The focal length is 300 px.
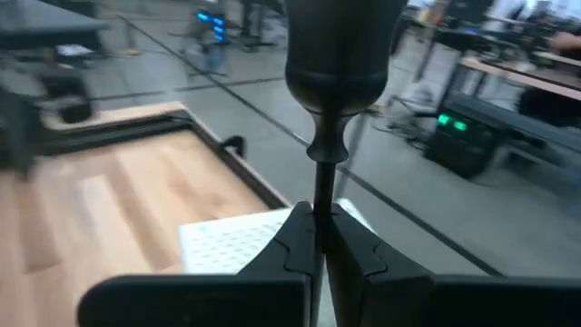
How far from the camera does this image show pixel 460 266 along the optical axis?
5.462 feet

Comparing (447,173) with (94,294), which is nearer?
(94,294)

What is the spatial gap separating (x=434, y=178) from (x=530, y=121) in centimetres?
82.7

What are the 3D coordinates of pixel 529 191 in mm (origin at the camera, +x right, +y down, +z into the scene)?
(2010, 218, 2466)

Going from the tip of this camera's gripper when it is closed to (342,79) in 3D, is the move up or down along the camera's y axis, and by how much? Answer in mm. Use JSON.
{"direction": "up", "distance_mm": 40}

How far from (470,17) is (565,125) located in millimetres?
1294

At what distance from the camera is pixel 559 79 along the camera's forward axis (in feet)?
6.974

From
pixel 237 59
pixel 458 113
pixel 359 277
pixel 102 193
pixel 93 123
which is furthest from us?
pixel 237 59

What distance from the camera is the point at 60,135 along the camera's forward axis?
628 mm

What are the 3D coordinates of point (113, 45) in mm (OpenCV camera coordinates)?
(-2321, -1567, 3852)

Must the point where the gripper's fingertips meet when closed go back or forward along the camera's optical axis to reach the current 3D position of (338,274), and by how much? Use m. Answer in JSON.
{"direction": "back", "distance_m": 0.032}

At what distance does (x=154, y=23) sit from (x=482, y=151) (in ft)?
16.659

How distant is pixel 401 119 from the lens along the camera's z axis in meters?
3.291

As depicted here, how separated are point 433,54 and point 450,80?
926mm

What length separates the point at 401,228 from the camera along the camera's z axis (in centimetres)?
185.4

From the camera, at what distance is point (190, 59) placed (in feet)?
11.154

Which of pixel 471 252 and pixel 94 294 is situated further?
pixel 471 252

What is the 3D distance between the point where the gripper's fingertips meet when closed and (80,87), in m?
0.341

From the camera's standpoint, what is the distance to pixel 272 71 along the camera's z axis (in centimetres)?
418.7

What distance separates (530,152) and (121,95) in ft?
11.880

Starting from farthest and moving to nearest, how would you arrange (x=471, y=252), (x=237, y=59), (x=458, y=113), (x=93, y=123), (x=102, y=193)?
1. (x=237, y=59)
2. (x=458, y=113)
3. (x=471, y=252)
4. (x=93, y=123)
5. (x=102, y=193)

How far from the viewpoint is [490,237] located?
1.904 m

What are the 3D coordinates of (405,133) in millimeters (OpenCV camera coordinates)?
(1179, -323, 3043)

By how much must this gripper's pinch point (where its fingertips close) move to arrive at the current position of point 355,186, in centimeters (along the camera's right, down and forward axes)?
(46.1, 13.7, 205.3)

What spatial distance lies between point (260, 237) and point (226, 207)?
244 millimetres

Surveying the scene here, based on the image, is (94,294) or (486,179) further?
(486,179)

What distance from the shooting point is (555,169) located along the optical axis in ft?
9.394
